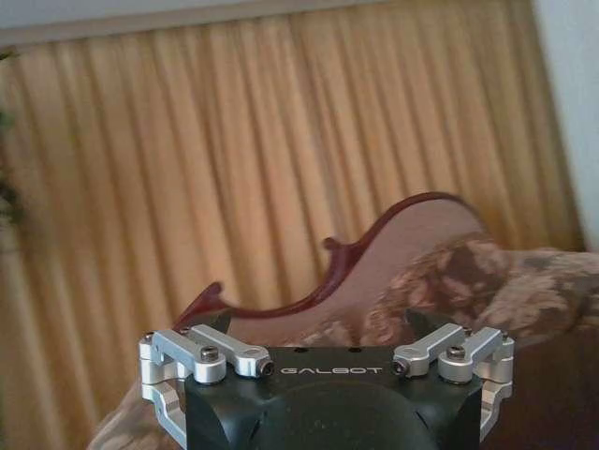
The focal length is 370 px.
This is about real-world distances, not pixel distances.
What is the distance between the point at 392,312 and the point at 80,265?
5.553 feet

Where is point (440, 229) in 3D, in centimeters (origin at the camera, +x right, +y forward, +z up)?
(66.7, 175.9, 0.1)

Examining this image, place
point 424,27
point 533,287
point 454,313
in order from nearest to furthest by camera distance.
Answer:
1. point 533,287
2. point 454,313
3. point 424,27

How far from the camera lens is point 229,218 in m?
2.192

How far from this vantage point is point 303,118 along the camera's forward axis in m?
2.264

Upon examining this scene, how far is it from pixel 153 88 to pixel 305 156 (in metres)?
0.970

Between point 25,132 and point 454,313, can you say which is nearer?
point 454,313

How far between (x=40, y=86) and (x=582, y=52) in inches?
115.27

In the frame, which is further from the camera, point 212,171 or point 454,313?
point 212,171

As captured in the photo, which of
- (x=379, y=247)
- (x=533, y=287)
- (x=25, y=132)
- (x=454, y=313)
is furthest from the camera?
(x=25, y=132)

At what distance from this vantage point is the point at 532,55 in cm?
258.8

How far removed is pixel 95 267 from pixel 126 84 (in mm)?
1056

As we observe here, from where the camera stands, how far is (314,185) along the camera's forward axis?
2.250m

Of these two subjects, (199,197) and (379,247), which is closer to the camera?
(379,247)

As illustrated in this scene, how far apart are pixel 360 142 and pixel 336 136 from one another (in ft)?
0.539

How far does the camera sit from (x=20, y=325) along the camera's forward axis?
196.5cm

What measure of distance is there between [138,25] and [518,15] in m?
2.531

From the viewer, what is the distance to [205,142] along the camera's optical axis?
2.172m

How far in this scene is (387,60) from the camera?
241.8 cm

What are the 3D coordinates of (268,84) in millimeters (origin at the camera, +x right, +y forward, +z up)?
(-199, 2249, 882)

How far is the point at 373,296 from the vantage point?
64.16 inches

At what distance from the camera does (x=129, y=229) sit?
209.1 centimetres

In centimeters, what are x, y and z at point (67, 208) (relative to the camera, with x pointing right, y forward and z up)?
(-129.1, 203.2, 11.6)
